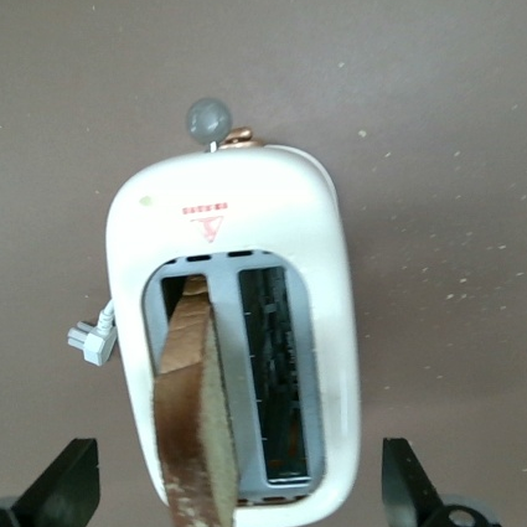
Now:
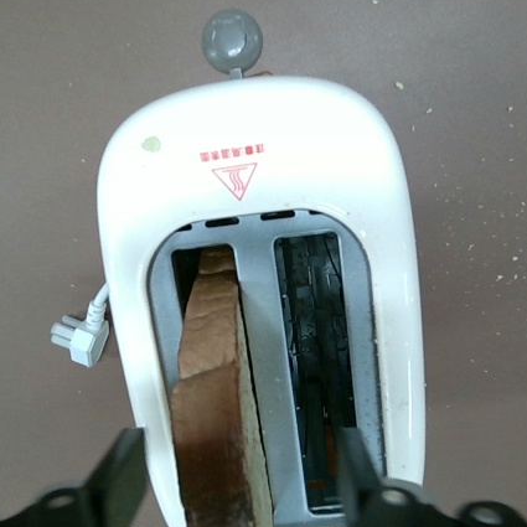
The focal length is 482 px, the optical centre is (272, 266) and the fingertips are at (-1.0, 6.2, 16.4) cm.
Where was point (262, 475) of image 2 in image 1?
[226, 450]
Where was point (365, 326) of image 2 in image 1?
[306, 338]
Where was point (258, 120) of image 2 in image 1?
[225, 184]
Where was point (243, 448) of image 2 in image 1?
[199, 422]
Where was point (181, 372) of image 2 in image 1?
[162, 369]
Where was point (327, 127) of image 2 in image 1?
[276, 189]
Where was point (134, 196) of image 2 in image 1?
[133, 238]
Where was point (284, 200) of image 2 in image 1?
[244, 243]
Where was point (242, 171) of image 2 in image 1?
[212, 222]
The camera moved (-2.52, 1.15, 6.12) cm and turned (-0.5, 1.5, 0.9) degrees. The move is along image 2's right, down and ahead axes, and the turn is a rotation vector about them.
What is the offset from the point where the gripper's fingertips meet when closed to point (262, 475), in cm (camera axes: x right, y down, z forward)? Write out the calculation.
Same point in image 1: (226, 450)
Lens distortion: small
Without the rotation = (226, 450) rotated by (0.5, -1.5, -0.9) degrees = (216, 446)
Disparity in x = 216 - 262 = -46 px
Pixels from centre = 216 - 272 = -56 px
Depth = (focal length * move right - pixels from centre * move ahead) / disparity = (482 * (-2.52) - (-56) * 6.12) / (-46) = (-1214.64 - (-342.72)) / (-46) = -871.92 / (-46) = 19.0 cm
Right of the camera = (x - centre x) * depth / focal length = (262 - 272) * 19.0 / 482 = -0.4 cm
Down from the camera = (y - centre y) * depth / focal length = (475 - 266) * 19.0 / 482 = 8.2 cm
Offset = (right, down, depth) - fingertips = (-0.4, 8.2, 19.0) - (-1.0, 6.2, 16.4) = (0.6, 2.0, 2.6) cm
Is that point where the fingertips would close? no
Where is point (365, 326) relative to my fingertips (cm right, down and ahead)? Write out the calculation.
Same point in image 1: (306, 338)
Lens distortion: small
Without the rotation = (306, 338) rotated by (0.5, -1.5, -0.9) degrees = (294, 333)
Disparity in x = 294 - 365 = -71 px
Pixels from centre = 294 - 272 = 22 px
Depth = (focal length * move right - pixels from centre * move ahead) / disparity = (482 * (-2.52) - 22 * 6.12) / (-71) = (-1214.64 - 134.64) / (-71) = -1349.28 / (-71) = 19.0 cm
Right of the camera = (x - centre x) * depth / focal length = (365 - 272) * 19.0 / 482 = 3.7 cm
Down from the camera = (y - centre y) * depth / focal length = (326 - 266) * 19.0 / 482 = 2.4 cm
Offset = (right, down, depth) - fingertips = (3.7, 2.4, 19.0) - (-1.0, 6.2, 16.4) = (4.7, -3.8, 2.6) cm
Is that point where the fingertips would close? no
